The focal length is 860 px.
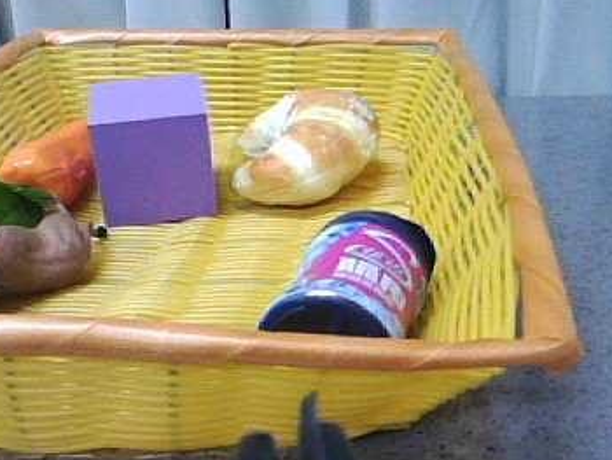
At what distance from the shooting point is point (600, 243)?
0.441 meters

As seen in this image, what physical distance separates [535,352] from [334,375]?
52 millimetres

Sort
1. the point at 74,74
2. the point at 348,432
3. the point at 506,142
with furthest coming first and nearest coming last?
the point at 74,74 → the point at 506,142 → the point at 348,432

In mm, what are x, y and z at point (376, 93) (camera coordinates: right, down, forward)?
(46, -89, 568)

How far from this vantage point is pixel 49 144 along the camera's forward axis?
459 millimetres

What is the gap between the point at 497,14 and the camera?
73.8 centimetres

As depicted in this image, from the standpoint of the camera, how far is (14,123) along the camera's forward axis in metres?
0.510

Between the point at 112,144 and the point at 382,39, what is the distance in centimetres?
21.5

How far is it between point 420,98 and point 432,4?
0.207 meters

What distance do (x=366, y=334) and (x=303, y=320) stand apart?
0.066ft

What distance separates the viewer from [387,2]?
0.719 m

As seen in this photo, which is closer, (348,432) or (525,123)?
(348,432)

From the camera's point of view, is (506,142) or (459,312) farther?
(506,142)

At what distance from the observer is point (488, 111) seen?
40.8 centimetres

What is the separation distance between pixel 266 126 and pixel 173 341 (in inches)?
11.73

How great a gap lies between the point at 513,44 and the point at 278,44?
0.260m

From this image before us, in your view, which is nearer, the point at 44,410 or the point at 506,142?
the point at 44,410

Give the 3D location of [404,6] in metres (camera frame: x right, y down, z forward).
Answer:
(0.081, -0.184, 0.719)

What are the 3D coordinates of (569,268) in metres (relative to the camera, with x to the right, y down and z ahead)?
(0.125, 0.018, 0.414)

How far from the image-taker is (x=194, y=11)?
735 mm

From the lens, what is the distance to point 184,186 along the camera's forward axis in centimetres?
44.8

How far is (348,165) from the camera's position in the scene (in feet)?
1.516

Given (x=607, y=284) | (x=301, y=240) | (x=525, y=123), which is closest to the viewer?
(x=607, y=284)
